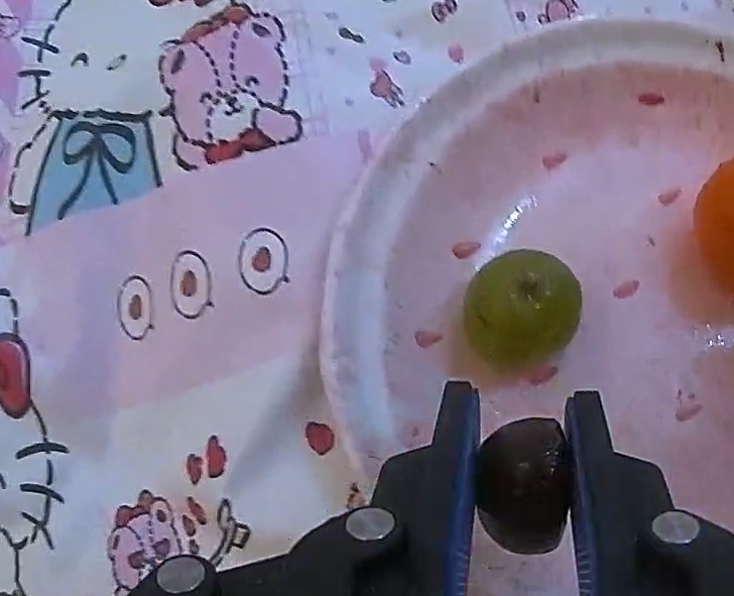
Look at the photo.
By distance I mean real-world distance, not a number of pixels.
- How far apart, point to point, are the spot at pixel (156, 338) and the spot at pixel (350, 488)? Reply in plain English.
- About 7.0 centimeters, straight-line.
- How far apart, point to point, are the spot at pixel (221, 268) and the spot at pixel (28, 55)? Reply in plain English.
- About 13.0 centimeters, straight-line.
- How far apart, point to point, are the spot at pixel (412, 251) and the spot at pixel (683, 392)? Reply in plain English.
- About 8.7 centimeters, straight-line.
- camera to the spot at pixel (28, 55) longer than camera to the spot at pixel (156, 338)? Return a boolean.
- True
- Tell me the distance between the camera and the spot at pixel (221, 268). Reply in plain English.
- The spot at pixel (221, 268) sits about 17.3 centimeters away.
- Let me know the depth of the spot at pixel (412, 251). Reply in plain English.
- Somewhere near 16.9 centimeters.
